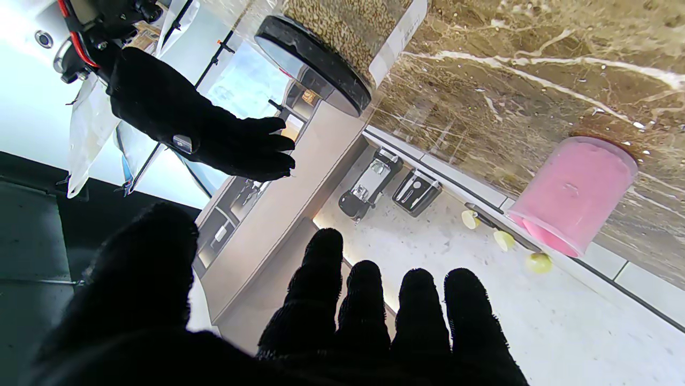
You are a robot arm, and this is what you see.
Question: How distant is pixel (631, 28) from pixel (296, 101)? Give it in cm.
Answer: About 102.1 cm

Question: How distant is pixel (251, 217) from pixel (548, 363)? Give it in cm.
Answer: About 90.0 cm

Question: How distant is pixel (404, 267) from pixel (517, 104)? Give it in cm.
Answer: About 52.6 cm

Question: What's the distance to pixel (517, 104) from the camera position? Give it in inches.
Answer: About 9.6 in

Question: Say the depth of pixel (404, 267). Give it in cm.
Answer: About 70.9 cm

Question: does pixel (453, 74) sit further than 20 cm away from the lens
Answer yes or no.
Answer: Yes

